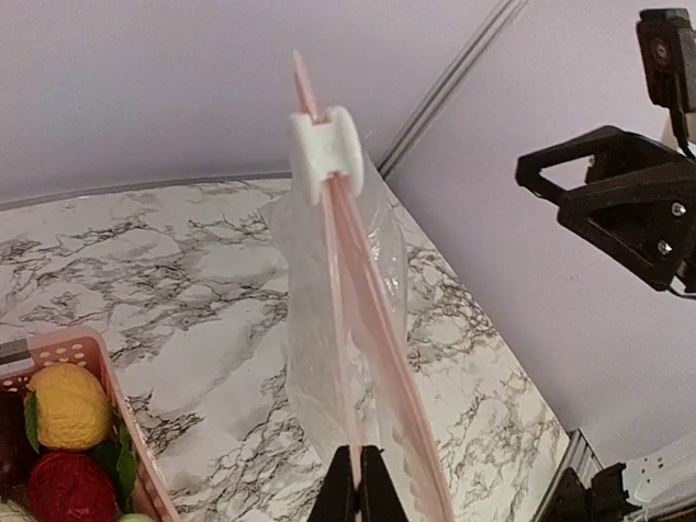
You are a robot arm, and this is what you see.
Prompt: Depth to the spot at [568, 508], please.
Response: 42.4 cm.

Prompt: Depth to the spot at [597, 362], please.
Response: 57.6 cm.

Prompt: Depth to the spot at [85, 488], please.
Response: 17.9 cm.

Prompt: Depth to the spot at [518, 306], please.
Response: 67.8 cm.

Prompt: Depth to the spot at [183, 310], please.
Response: 38.7 cm.

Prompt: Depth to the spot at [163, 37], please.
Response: 33.5 cm.

